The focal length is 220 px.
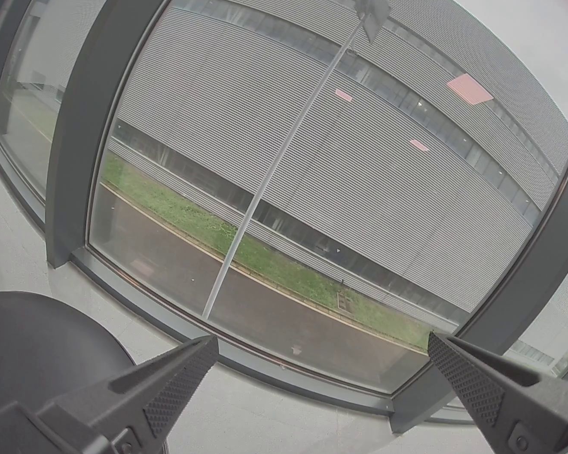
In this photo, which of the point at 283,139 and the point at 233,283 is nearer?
the point at 283,139

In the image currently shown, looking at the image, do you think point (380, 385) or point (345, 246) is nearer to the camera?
point (345, 246)

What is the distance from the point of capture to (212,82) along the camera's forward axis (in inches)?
20.71

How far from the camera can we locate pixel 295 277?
2.127 ft

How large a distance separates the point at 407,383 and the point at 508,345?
443 millimetres

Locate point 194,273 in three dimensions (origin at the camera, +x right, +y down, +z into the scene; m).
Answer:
(-0.289, 0.147, 0.699)

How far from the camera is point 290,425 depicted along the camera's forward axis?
575 millimetres

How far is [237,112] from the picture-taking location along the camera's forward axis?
54.0 centimetres

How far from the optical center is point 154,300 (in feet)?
2.42

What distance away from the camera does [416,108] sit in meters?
0.46

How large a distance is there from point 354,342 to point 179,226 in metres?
0.68

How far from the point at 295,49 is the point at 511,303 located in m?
0.99

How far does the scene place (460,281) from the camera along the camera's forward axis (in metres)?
0.57

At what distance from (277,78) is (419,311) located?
0.81 meters

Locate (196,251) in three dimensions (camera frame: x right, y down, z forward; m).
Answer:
(-0.269, 0.076, 0.675)

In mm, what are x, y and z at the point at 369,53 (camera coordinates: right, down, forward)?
(197, -439, 440)

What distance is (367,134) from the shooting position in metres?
0.50

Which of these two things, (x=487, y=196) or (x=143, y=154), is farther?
(x=143, y=154)

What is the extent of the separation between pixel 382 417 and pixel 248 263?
837mm

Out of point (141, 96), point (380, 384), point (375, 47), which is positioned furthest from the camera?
point (380, 384)

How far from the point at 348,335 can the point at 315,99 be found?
72.2 cm

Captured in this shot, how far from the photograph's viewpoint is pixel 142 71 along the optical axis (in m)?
0.54

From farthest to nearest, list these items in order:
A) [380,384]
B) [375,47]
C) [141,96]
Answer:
[380,384] > [141,96] > [375,47]
